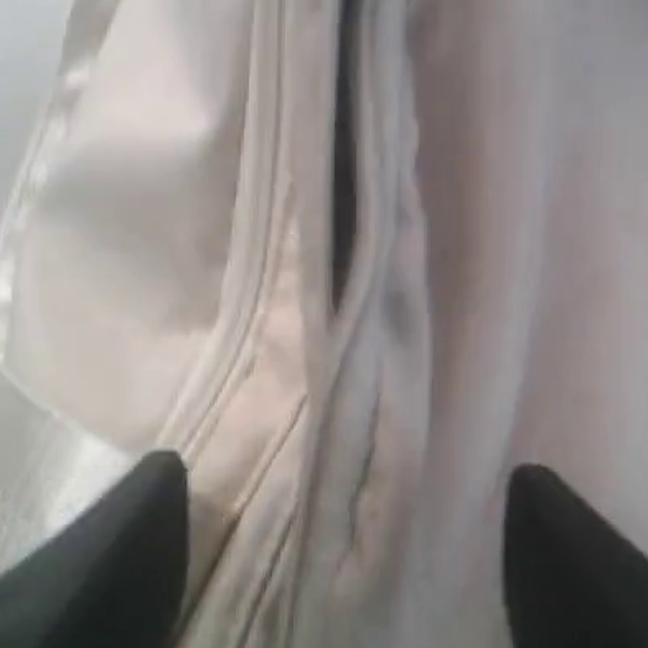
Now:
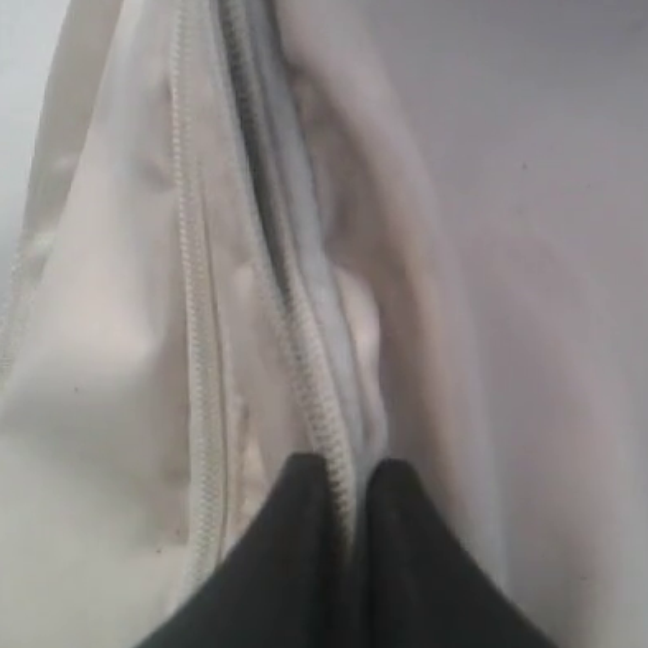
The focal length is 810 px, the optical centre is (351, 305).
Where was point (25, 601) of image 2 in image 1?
[4, 388]
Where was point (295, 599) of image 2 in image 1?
on the gripper
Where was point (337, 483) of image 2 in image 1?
moved
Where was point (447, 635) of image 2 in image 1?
on the gripper
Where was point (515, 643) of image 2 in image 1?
on the gripper
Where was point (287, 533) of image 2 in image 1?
on the gripper
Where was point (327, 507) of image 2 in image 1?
on the gripper
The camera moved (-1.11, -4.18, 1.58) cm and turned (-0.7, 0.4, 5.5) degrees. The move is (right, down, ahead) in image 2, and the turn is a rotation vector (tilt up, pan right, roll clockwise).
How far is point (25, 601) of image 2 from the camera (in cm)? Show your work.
In image 1: (4, 388)
Lens distortion: small
Corrected for the turn = (4, 388) rotated by (0.7, -0.4, -5.5) degrees = (7, 411)
Shift in y = 411 - 601 = -190 px
Pixels from centre = 411 - 305 = 106 px
Depth = (focal length * move down - pixels from centre * move ahead) / shift = (810 * (-4.18) - 106 * 1.58) / (-190) = (-3385.8 - 167.48) / (-190) = -3553.28 / (-190) = 18.7 cm
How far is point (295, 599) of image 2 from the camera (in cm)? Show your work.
In image 1: it moves with the camera, so can't triangulate
Depth ≈ 8.0 cm
